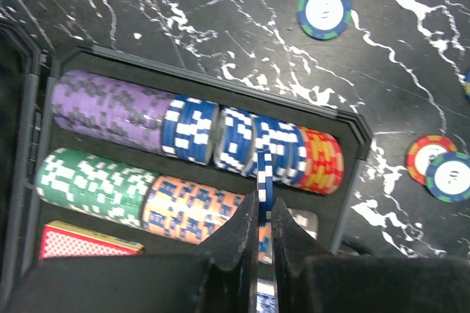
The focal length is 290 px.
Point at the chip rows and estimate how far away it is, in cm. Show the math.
Pixel: (192, 129)
Opposite edges: (52, 95), (344, 167)
Size in pixels = √((344 - 52)² + (167 - 95)²) = 301 px
Actual size ≈ 17.5 cm
Distance from the camera = focal length × actual size / size in pixels = 290 × 17.5 / 301 = 16.9 cm
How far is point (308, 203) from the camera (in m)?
0.189
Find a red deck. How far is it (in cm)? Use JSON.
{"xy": [83, 242], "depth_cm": 19.1}
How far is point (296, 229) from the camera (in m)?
0.095
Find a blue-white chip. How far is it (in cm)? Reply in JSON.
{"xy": [264, 173], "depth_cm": 13.6}
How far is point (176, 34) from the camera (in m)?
0.226
